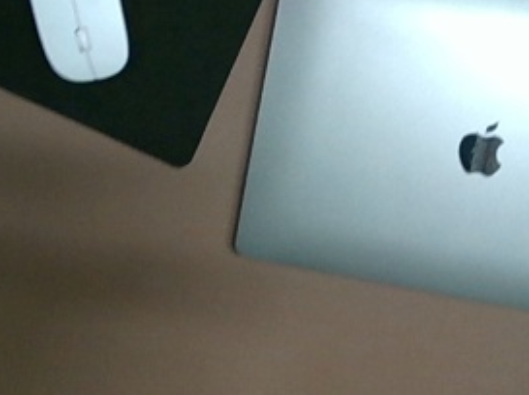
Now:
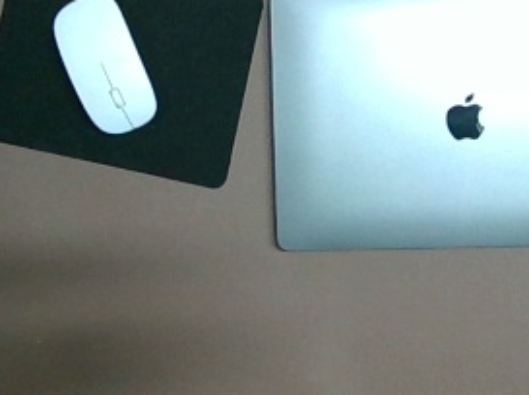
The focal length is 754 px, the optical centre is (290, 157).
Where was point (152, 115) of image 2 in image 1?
[120, 67]
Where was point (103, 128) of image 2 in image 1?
[60, 71]
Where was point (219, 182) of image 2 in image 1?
[183, 162]
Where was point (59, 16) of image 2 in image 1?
out of view
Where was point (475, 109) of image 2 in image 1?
[495, 142]
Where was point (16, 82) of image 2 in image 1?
out of view
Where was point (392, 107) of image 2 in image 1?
[400, 118]
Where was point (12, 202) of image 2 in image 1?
out of view
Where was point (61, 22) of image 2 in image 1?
out of view
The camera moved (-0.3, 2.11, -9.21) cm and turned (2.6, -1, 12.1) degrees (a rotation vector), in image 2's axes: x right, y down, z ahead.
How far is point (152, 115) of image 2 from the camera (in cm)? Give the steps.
Same point in image 1: (120, 67)
Lens distortion: small
Corrected for the turn = (120, 67) rotated by (-2.6, 1, -12.1) degrees = (123, 137)
Disparity in x = 123 - 152 = -29 px
Pixels from centre = 123 - 290 = -167 px
Depth = (focal length * move right - pixels from centre * move ahead) / disparity = (754 * (-0.3) - (-167) * (-9.21)) / (-29) = (-226.2 - 1538.07) / (-29) = -1764.27 / (-29) = 60.8 cm
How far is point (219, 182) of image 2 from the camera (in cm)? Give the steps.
Same point in image 1: (183, 162)
Lens distortion: small
Corrected for the turn = (183, 162) rotated by (-2.6, 1, -12.1) degrees = (203, 217)
Disparity in y = 217 - 182 = 35 px
Pixels from centre = 217 - 157 = 60 px
Depth = (focal length * move down - pixels from centre * move ahead) / disparity = (754 * 2.11 - 60 * (-9.21)) / 35 = (1590.94 - (-552.6)) / 35 = 2143.54 / 35 = 61.2 cm
